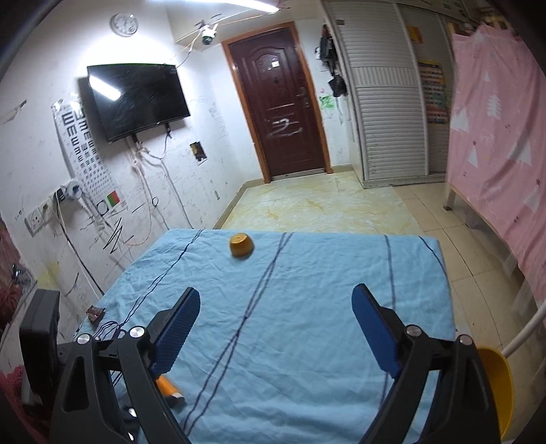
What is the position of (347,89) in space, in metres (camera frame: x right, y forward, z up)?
(0.657, 1.461, 1.279)

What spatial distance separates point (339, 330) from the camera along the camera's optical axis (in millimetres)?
193

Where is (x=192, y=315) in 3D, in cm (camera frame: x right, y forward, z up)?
(-4.3, 9.9, -4.4)

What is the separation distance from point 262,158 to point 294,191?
655mm

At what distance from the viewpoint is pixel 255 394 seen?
6.04 inches

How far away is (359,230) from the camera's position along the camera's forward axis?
150.6 centimetres

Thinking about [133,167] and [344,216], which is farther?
[344,216]

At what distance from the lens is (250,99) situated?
2.19 m

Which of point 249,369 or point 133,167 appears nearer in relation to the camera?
point 249,369

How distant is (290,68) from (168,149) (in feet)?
5.59

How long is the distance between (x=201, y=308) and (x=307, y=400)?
0.18m

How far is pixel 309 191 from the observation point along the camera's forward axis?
7.422 ft

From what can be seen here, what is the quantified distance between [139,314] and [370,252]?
0.37m

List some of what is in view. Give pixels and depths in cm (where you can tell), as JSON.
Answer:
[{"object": "dark brown door", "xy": [280, 102], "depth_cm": 217.5}, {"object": "wall-mounted black television", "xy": [137, 99], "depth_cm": 93.1}, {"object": "yellow plastic bin", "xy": [498, 389]}, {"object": "pink patterned curtain", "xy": [502, 143]}]

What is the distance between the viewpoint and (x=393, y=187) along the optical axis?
1874mm

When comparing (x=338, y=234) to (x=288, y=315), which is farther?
(x=338, y=234)

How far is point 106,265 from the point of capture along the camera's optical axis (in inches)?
32.87

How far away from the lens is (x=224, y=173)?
2.28 m
